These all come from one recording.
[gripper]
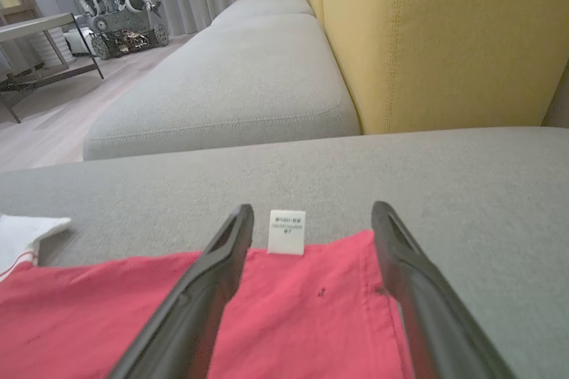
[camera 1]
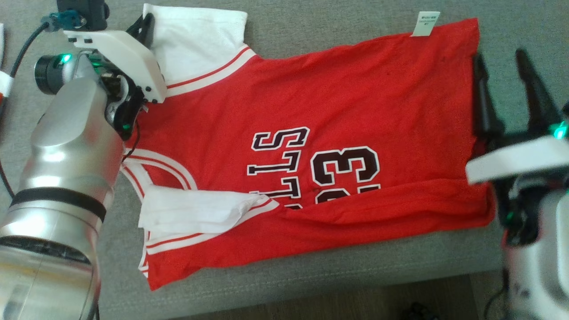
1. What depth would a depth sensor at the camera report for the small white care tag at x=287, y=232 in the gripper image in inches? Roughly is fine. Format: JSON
{"result_in": 8}
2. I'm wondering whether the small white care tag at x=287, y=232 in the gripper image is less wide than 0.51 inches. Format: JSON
{"result": false}
